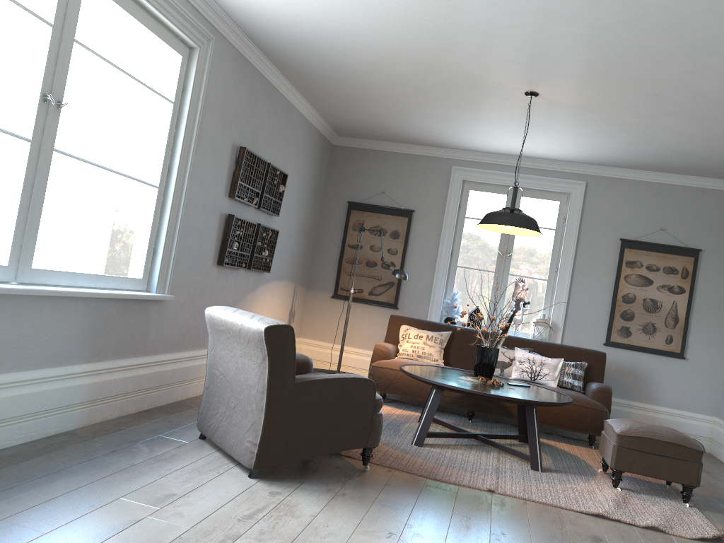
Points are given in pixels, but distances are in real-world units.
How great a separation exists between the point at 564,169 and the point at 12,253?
550cm

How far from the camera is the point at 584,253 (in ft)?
21.9

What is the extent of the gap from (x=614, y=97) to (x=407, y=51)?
1.59 metres

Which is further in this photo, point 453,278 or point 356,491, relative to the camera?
point 453,278

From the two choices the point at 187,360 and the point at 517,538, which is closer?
the point at 517,538

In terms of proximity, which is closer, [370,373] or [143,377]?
[143,377]

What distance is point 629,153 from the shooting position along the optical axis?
236 inches

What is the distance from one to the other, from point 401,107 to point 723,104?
8.48 ft

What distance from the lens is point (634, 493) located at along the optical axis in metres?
4.06

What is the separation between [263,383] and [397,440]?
1629 millimetres

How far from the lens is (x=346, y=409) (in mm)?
3407

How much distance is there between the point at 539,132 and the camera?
19.1ft

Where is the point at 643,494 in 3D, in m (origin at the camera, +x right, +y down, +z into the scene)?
(1.83, 1.48, 4.09)

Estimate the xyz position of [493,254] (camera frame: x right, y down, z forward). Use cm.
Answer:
(146, -15, 693)

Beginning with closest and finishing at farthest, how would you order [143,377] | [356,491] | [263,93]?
[356,491]
[143,377]
[263,93]

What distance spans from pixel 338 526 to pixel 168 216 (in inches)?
92.2

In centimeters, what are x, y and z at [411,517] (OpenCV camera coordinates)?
(23, 119, 297)

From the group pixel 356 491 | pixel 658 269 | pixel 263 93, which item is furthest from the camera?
pixel 658 269

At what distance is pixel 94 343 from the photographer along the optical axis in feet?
11.8

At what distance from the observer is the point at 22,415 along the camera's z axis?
121 inches

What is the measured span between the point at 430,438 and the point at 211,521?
2.47m

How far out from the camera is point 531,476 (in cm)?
407

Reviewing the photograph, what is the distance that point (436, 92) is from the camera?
5205 millimetres
